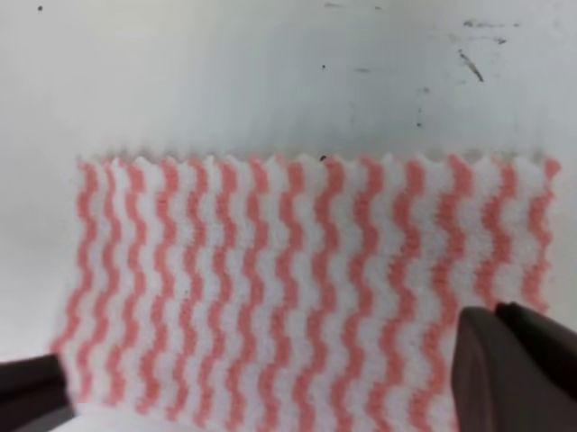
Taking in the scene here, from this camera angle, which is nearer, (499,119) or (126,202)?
(499,119)

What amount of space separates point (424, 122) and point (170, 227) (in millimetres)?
112

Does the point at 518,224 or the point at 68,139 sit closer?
the point at 518,224

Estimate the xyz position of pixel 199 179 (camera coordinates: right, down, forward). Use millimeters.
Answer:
(-33, -22, 231)

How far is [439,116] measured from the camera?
193 mm

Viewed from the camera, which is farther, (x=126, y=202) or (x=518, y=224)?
(x=126, y=202)

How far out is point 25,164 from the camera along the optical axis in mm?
275

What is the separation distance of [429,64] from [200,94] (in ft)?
0.312

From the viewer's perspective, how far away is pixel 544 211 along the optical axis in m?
0.176

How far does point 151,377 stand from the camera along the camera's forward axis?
0.232 m

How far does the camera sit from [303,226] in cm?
20.9

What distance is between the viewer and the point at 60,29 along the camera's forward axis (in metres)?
0.270

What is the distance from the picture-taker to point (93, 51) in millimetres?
261

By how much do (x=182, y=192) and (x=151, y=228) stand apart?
2.1 centimetres

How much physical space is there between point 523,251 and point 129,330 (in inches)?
6.30

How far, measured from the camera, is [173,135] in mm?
239

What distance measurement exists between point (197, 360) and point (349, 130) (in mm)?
109

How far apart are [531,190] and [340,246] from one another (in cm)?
6.6

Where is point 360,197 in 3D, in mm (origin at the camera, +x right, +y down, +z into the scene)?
(30, -13, 201)

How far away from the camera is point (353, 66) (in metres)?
0.207

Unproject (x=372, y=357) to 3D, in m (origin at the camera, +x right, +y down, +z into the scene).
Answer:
(0.033, 0.044, 0.194)
